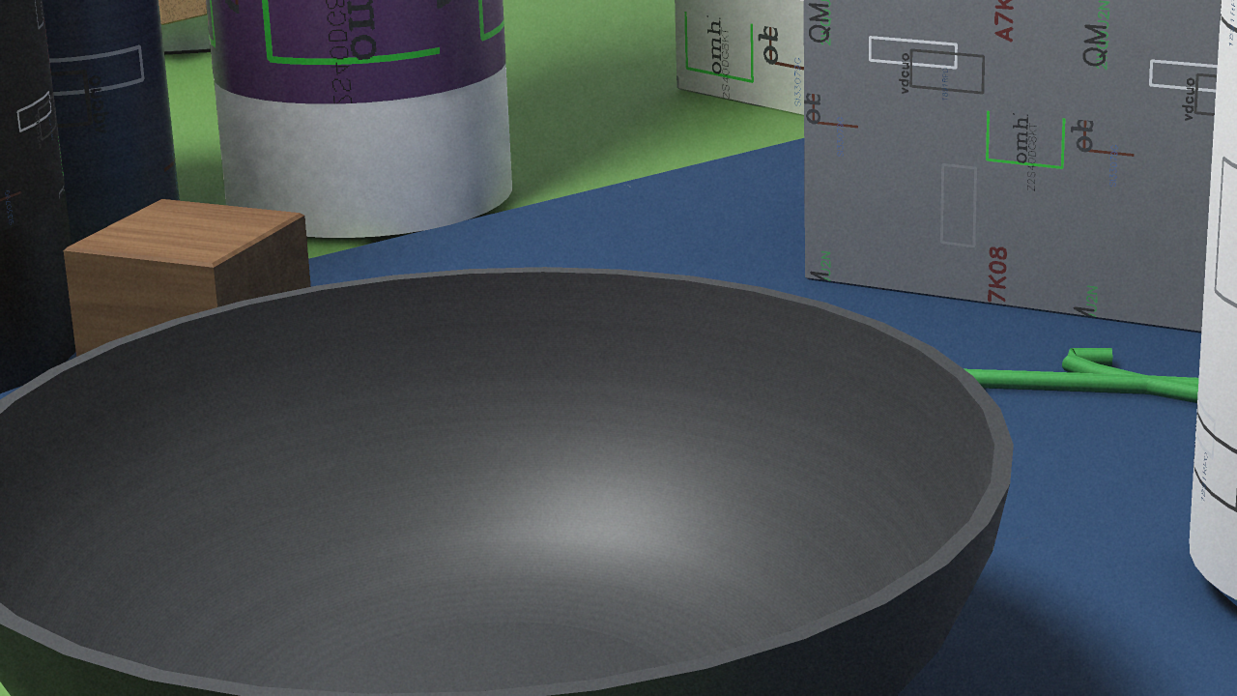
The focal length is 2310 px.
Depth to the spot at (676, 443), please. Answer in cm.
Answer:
Approx. 45.4 cm
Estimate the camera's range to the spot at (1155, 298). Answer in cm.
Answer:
Approx. 57.8 cm
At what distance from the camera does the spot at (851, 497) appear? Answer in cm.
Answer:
Approx. 42.4 cm
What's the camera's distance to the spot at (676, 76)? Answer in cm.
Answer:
Approx. 82.7 cm
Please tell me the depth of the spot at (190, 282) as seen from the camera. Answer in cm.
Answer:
Approx. 52.8 cm
